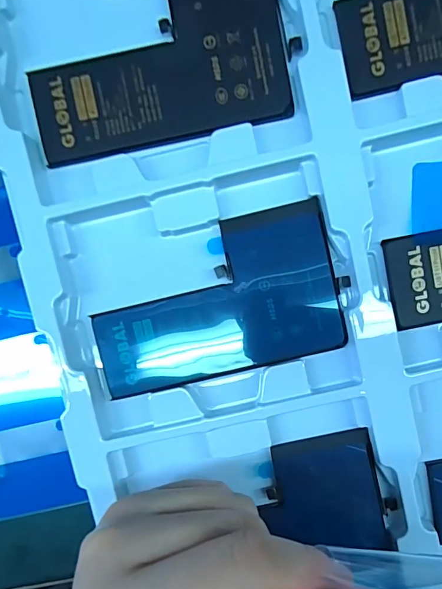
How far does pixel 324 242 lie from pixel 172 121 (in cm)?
8.3

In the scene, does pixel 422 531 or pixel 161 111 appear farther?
pixel 161 111

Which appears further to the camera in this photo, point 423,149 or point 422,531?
point 423,149

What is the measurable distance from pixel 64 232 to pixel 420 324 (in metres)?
0.161

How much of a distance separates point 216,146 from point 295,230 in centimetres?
4.8

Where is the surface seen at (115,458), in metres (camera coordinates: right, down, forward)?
(-0.047, 0.074, 0.183)

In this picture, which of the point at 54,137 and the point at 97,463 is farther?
the point at 54,137

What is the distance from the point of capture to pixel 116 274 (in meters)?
0.199

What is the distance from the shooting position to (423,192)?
18.8cm

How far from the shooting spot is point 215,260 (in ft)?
0.631

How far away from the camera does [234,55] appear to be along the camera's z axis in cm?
19.9

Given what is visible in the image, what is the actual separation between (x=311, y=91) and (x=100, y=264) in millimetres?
115

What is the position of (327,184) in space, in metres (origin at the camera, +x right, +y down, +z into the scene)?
(0.045, -0.044, 0.183)

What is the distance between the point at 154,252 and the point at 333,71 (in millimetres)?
104

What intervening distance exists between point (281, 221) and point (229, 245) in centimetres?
2.5

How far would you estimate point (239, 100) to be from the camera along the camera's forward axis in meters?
0.197

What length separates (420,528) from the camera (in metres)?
0.161

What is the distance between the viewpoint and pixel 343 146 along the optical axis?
0.603 feet

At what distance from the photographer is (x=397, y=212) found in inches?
7.47

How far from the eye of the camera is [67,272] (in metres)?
0.197

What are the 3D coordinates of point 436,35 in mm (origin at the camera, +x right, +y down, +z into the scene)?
(90, -104, 190)
